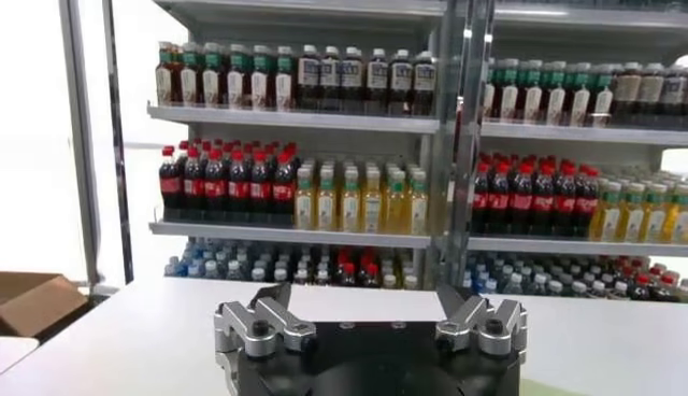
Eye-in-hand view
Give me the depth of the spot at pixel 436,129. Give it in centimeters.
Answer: 107.2 cm
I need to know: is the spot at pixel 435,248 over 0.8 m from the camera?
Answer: Yep
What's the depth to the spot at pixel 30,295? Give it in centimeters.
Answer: 160.5 cm
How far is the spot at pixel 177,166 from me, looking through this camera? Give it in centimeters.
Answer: 110.1 cm
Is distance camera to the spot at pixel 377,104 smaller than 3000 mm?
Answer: Yep
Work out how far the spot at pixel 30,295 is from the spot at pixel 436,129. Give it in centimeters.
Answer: 190.4 cm
